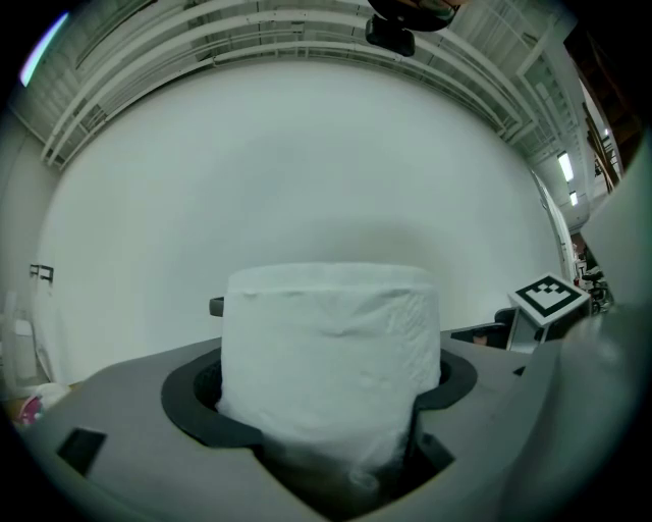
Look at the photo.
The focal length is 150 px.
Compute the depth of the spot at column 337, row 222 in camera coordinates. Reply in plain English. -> The range from the camera to the spot at column 337, row 222 is 310 millimetres.
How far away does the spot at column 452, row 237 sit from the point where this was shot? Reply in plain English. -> The depth of the spot at column 452, row 237 is 343 millimetres.
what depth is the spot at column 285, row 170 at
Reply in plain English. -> From the viewpoint of this photo, the spot at column 285, row 170 is 339 millimetres away.
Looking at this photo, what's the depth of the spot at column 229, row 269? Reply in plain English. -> From where the picture was taken, the spot at column 229, row 269 is about 275 millimetres away.
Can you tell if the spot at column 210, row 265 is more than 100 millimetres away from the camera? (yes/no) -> Yes.
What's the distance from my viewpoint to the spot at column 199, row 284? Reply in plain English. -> From the lens, the spot at column 199, row 284 is about 264 millimetres away.
